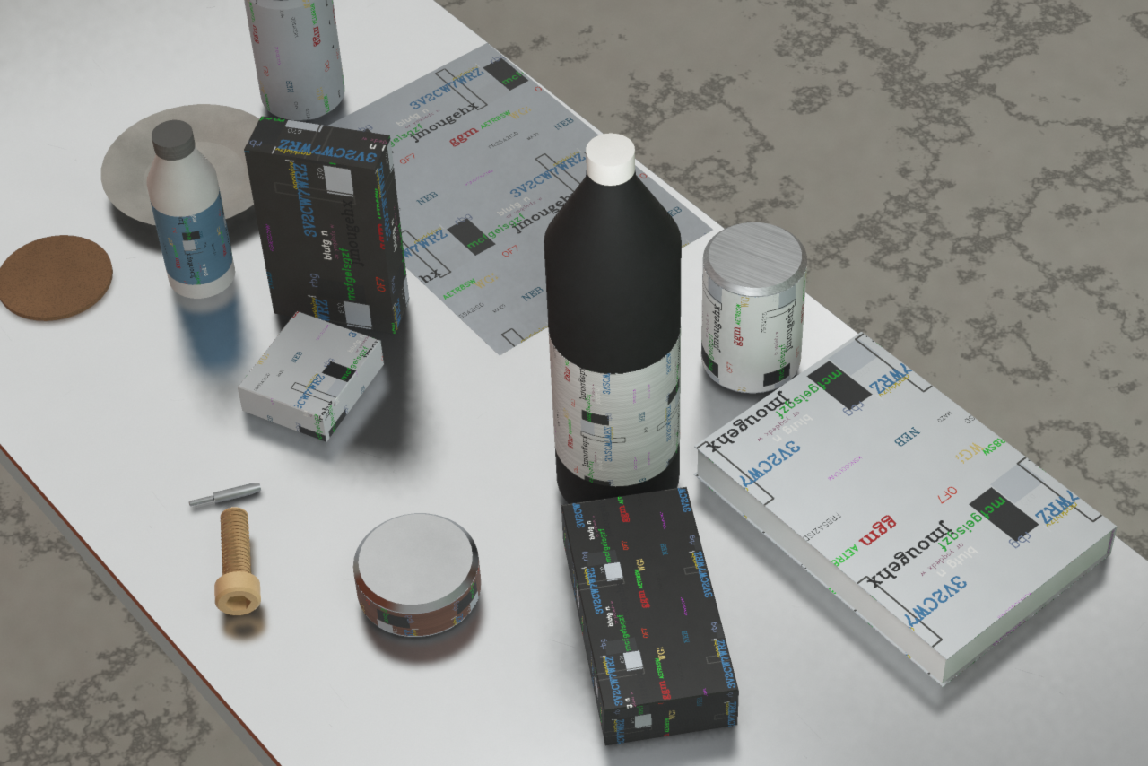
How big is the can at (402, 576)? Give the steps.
True span ≈ 8.3 cm
Endpoints: (355, 582), (479, 567)
Span in pixels = sqrt((479 - 355)^2 + (582 - 567)^2) = 125 px
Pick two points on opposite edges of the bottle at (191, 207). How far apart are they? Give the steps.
True span ≈ 5.2 cm
Endpoints: (153, 216), (221, 201)
Span in pixels = sqrt((221 - 153)^2 + (216 - 201)^2) = 70 px
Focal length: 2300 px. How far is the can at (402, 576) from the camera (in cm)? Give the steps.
Distance from the camera = focal length * true span / span in pixels = 2300 * 8.3 / 125 = 152.7 cm
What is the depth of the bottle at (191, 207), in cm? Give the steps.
Distance from the camera = focal length * true span / span in pixels = 2300 * 5.2 / 70 = 170.9 cm
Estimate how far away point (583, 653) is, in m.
1.540
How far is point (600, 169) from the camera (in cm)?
140.5
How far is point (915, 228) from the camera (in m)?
3.132
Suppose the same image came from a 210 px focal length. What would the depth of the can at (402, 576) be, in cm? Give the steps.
Distance from the camera = focal length * true span / span in pixels = 210 * 8.3 / 125 = 13.9 cm
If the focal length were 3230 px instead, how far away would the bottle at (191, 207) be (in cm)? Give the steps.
Distance from the camera = focal length * true span / span in pixels = 3230 * 5.2 / 70 = 239.9 cm
